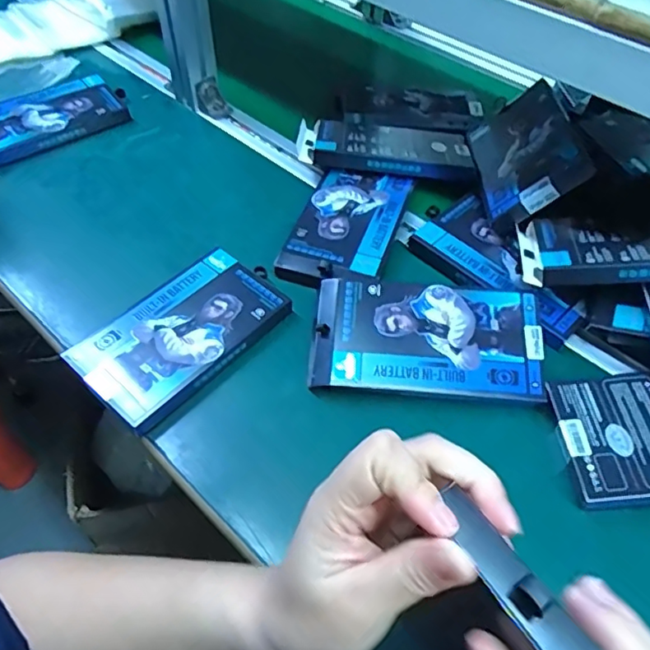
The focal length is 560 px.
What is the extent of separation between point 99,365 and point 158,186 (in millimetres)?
231

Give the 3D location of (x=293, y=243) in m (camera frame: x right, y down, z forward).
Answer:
(-0.029, -0.074, 0.506)

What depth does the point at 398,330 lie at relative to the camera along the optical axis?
0.44m

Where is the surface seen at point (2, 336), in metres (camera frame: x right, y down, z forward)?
(-0.740, 0.027, 1.283)

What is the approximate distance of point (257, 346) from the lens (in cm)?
46.3

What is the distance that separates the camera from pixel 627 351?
1.440 ft

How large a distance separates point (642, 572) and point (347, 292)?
281 millimetres

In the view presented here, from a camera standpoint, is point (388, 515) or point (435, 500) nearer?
point (435, 500)

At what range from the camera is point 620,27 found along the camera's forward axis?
343 mm

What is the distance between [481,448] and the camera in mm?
408

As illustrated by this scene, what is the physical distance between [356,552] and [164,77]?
2.257ft

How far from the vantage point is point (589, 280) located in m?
0.43

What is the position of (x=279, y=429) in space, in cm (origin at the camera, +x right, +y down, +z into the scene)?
(-3.4, 7.8, 42.0)

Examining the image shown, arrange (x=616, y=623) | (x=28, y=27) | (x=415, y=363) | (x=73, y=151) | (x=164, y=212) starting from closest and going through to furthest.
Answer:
(x=616, y=623), (x=415, y=363), (x=164, y=212), (x=73, y=151), (x=28, y=27)

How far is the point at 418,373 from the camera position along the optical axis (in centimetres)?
42.3

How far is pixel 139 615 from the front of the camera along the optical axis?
0.930 feet

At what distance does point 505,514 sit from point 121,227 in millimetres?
468

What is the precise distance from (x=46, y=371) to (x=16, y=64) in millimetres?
654

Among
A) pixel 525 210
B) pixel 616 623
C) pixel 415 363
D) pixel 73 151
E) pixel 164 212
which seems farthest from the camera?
pixel 73 151

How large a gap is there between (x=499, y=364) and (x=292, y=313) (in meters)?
0.17

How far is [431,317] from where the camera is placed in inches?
17.42

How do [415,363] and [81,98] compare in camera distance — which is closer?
[415,363]

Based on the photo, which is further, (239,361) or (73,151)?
(73,151)
